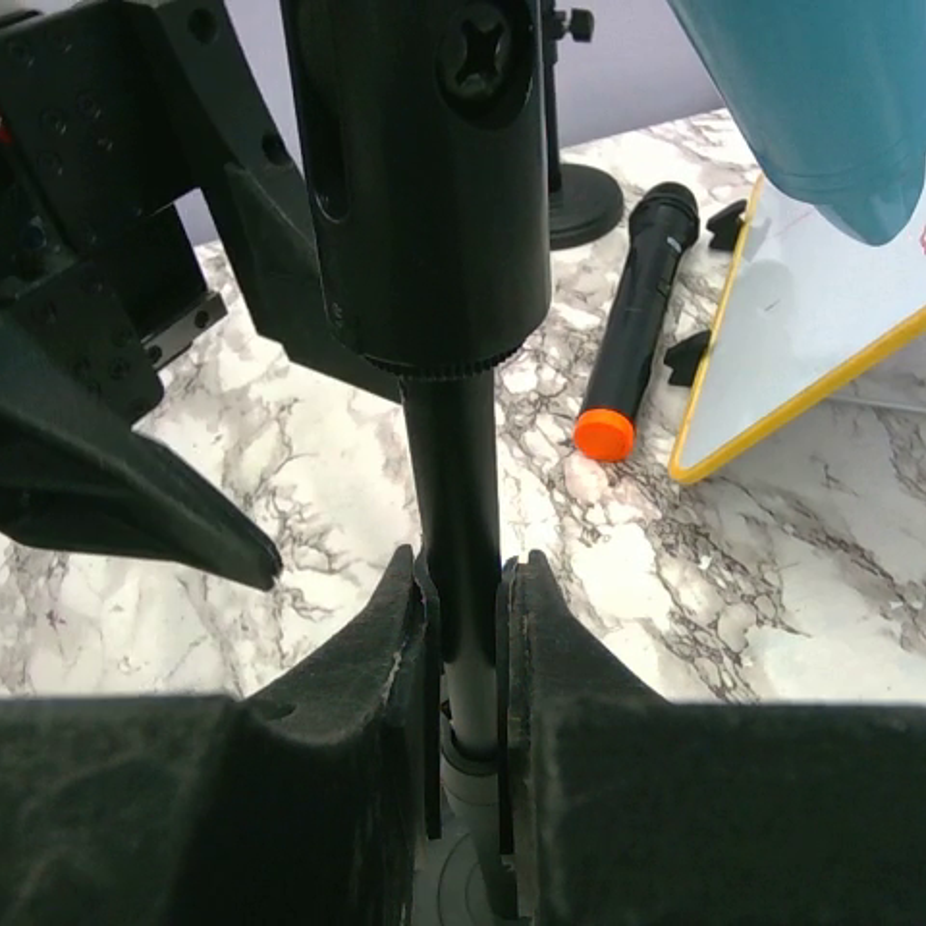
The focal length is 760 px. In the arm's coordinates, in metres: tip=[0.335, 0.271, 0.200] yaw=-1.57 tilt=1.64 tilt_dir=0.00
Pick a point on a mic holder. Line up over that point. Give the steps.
Mic holder: pixel (465, 485)
Spot straight below the gripper: (544, 867)
Offset right in the picture ≈ 0.003 m
Offset up in the picture ≈ -0.022 m (measured parallel to the ground, though from here the point appears above the landing spot)
Picture right, in the arm's axes = (cos(yaw), sin(yaw)) = (cos(-1.57), sin(-1.57)) = (0.001, -1.000)
Picture up, in the arm's axes = (-sin(yaw), cos(yaw)) = (1.000, 0.001)
Move = offset right × picture right + offset up × picture up = 0.003 × (0.001, -1.000) + (-0.022) × (1.000, 0.001) = (-0.022, -0.003) m
New position = tip + move = (0.335, 0.271) + (-0.022, -0.003) = (0.313, 0.268) m
Distance to move = √((-0.022)² + (-0.003)²) = 0.022 m
Lined up already (within 0.02 m)? 0.022 ≥ 0.02, so no
